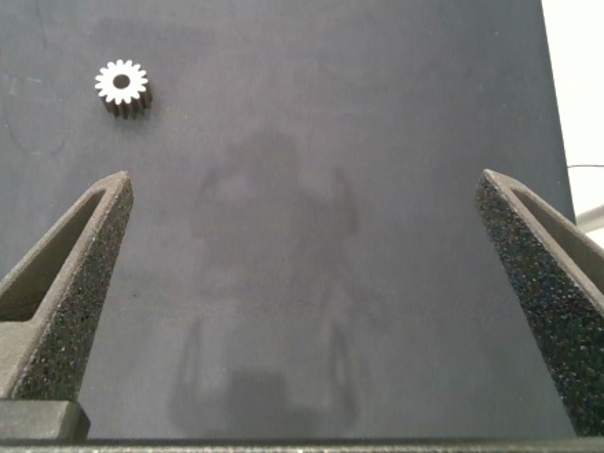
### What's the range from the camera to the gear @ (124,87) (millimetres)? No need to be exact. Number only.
377

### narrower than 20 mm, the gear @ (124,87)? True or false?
False

